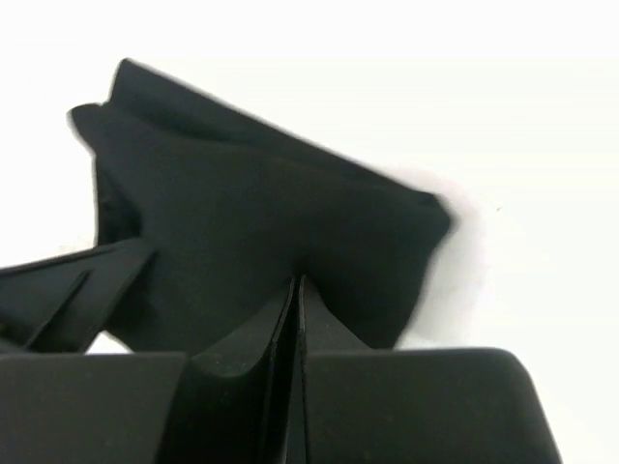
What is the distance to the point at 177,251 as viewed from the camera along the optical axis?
0.205 m

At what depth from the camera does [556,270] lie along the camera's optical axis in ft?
0.409

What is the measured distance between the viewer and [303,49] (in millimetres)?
166

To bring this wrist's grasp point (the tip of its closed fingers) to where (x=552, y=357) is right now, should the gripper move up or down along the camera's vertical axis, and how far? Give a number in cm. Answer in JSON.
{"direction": "down", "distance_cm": 2.2}

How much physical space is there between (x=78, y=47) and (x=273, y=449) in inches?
11.94

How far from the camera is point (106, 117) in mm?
211

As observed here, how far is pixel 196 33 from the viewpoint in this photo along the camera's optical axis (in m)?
0.200

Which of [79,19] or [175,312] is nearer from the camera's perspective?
[175,312]

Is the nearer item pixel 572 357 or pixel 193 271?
pixel 572 357

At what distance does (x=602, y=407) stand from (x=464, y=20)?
137 millimetres

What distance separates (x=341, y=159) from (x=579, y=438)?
131 mm

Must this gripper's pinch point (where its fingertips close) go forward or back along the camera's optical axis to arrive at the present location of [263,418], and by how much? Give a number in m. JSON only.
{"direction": "back", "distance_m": 0.089}

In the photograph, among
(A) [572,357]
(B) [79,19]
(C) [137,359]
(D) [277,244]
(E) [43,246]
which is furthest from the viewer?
(E) [43,246]

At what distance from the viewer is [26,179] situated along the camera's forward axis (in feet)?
1.134

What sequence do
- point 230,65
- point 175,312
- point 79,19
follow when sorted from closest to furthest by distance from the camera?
point 230,65
point 175,312
point 79,19

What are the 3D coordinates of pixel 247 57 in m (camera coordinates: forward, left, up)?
(0.183, 0.031, 0.086)

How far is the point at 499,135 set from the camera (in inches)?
5.05

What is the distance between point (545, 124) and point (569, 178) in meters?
0.019

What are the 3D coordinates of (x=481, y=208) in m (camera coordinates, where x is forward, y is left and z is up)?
(0.135, -0.061, 0.010)

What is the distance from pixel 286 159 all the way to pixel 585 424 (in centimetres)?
14.6

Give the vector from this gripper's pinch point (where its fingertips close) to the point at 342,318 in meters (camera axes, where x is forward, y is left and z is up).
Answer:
(0.009, -0.018, -0.015)

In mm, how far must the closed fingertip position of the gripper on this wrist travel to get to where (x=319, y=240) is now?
21

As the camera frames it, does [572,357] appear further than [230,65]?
No

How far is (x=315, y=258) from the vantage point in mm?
160

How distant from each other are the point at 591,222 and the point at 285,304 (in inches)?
3.88

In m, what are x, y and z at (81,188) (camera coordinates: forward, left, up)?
(0.291, 0.177, 0.037)

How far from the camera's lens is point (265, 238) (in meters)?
0.172
